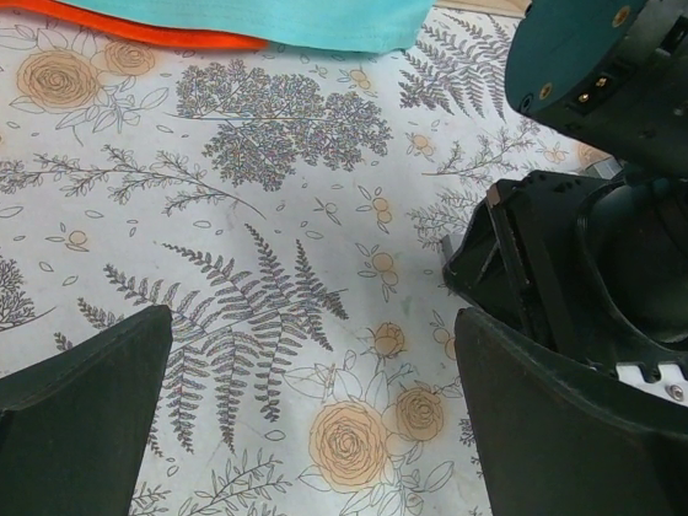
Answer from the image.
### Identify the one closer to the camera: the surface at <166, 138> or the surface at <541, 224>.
surface at <541, 224>

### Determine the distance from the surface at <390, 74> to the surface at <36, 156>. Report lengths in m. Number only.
0.224

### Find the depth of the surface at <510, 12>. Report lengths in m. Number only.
0.426

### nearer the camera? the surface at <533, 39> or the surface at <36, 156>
surface at <533, 39>

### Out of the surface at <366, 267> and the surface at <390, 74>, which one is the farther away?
surface at <390, 74>

